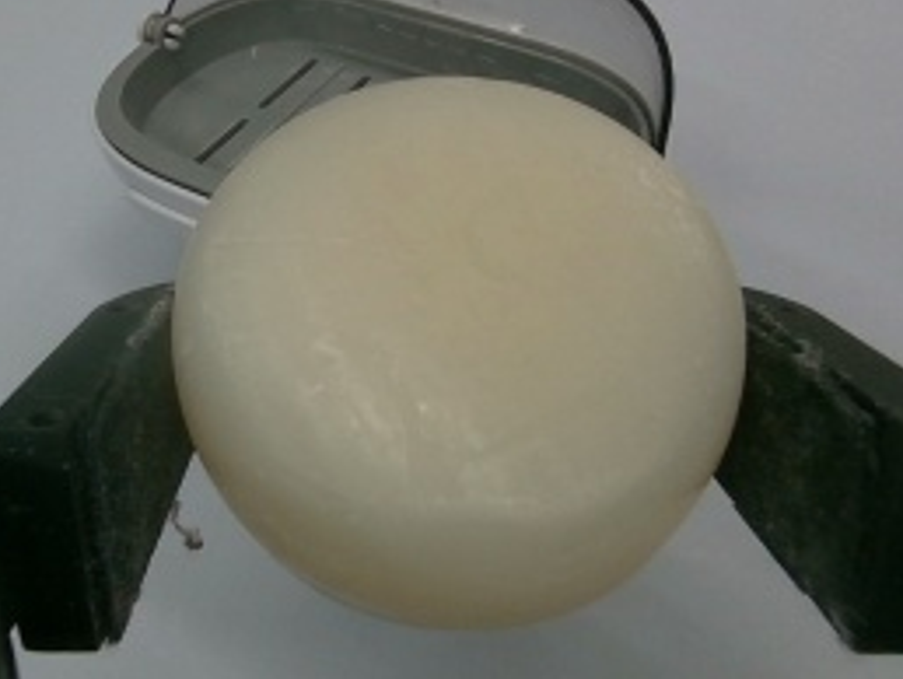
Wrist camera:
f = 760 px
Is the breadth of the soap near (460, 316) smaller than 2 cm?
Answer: no
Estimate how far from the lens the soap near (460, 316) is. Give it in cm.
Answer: ~7.7 cm
